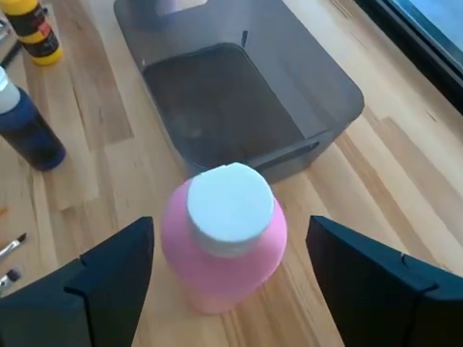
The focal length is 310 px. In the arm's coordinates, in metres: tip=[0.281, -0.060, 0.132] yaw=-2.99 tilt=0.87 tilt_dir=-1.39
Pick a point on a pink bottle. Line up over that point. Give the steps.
Pink bottle: pixel (224, 227)
Going straight down, the gripper lands at: (236, 226)
Error right in the picture ~ -0.005 m
Error up in the picture ~ -0.007 m
Picture right, in the arm's axes = (cos(yaw), sin(yaw)) = (cos(-2.99), sin(-2.99)) = (-0.989, -0.151)
Picture up, in the arm's axes = (-sin(yaw), cos(yaw)) = (0.151, -0.989)
Move = error right * picture right + error up * picture up = -0.005 * (-0.989, -0.151) + (-0.007) * (0.151, -0.989) = (0.004, 0.008) m
Goal = tip + move = (0.281, -0.060) + (0.004, 0.008) = (0.285, -0.052) m
Distance to move = sqrt(0.004**2 + 0.008**2) = 0.009 m
Lined up already (within 0.02 m)? 0.009 < 0.02, so yes
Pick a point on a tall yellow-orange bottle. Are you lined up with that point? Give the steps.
Tall yellow-orange bottle: pixel (20, 18)
Going straight down, the gripper lands at: (236, 226)
Error right in the picture ~ -0.188 m
Error up in the picture ~ 0.227 m
Picture right, in the arm's axes = (cos(yaw), sin(yaw)) = (cos(-2.99), sin(-2.99)) = (-0.989, -0.151)
Picture up, in the arm's axes = (-sin(yaw), cos(yaw)) = (0.151, -0.989)
Move = error right * picture right + error up * picture up = -0.188 * (-0.989, -0.151) + 0.227 * (0.151, -0.989) = (0.220, -0.196) m
Goal = tip + move = (0.281, -0.060) + (0.220, -0.196) = (0.501, -0.256) m
Distance to move = sqrt(0.220**2 + (-0.196)**2) = 0.295 m
Lined up (within 0.02 m)? 0.295 >= 0.02, so no
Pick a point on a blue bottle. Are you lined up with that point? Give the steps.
Blue bottle: pixel (8, 109)
Going straight down, the gripper lands at: (236, 226)
Error right in the picture ~ -0.149 m
Error up in the picture ~ 0.104 m
Picture right, in the arm's axes = (cos(yaw), sin(yaw)) = (cos(-2.99), sin(-2.99)) = (-0.989, -0.151)
Picture up, in the arm's axes = (-sin(yaw), cos(yaw)) = (0.151, -0.989)
Move = error right * picture right + error up * picture up = -0.149 * (-0.989, -0.151) + 0.104 * (0.151, -0.989) = (0.163, -0.080) m
Goal = tip + move = (0.281, -0.060) + (0.163, -0.080) = (0.444, -0.140) m
Distance to move = sqrt(0.163**2 + (-0.080)**2) = 0.182 m
Lined up (within 0.02 m)? 0.182 >= 0.02, so no
